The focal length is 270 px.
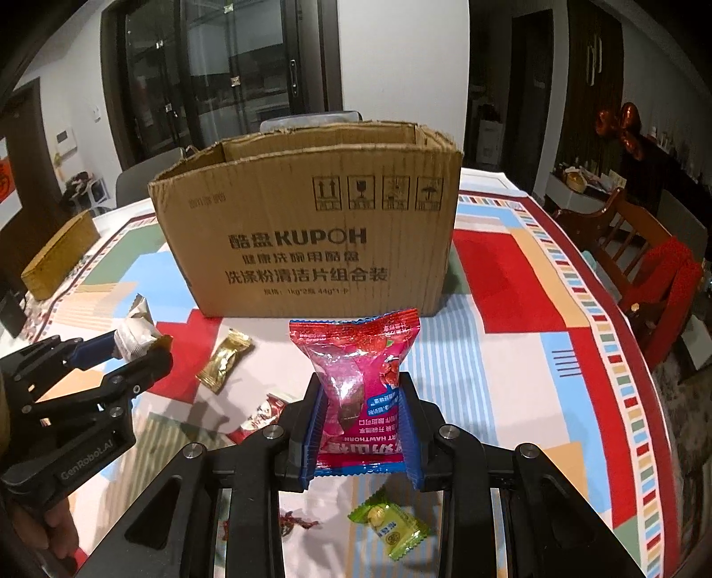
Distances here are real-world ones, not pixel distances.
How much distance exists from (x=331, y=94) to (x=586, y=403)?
55.94 inches

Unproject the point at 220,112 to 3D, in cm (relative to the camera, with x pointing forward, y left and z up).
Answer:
(112.8, 80.1, 111.3)

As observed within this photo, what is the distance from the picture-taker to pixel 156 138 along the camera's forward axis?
1.215 m

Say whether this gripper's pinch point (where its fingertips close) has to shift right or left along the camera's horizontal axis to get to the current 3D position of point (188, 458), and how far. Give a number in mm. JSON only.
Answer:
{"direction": "left", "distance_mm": 49}

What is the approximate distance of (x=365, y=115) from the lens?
108.0cm

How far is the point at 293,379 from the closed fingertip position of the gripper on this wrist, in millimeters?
102

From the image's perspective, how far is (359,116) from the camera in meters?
0.744

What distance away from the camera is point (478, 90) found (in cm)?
247.7

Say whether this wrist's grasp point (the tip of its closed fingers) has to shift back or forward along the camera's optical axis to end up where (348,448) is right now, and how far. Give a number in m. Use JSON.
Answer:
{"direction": "back", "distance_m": 0.025}

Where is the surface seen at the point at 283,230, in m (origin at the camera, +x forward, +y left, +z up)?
(0.182, 0.054, 0.053)

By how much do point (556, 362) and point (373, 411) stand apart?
0.206m

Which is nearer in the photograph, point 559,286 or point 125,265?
point 559,286

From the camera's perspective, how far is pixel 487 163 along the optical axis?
2863 millimetres

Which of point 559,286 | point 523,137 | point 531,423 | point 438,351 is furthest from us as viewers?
point 523,137

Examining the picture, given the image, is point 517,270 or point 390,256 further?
point 517,270

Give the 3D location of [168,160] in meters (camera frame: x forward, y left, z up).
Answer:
(0.655, 0.642, 0.489)

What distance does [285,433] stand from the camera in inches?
2.97

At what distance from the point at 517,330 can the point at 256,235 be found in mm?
243

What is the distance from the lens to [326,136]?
10.03 inches

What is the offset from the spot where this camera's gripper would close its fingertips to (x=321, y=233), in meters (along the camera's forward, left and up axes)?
(0.054, 0.028, 0.087)

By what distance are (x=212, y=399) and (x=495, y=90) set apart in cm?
396.2

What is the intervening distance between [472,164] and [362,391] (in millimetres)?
3452

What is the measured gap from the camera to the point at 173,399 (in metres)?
0.194

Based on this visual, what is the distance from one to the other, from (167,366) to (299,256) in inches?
4.78

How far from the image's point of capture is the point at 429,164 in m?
0.146

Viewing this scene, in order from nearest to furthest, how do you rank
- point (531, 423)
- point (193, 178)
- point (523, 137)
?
point (193, 178)
point (531, 423)
point (523, 137)

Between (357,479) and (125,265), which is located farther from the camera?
(125,265)
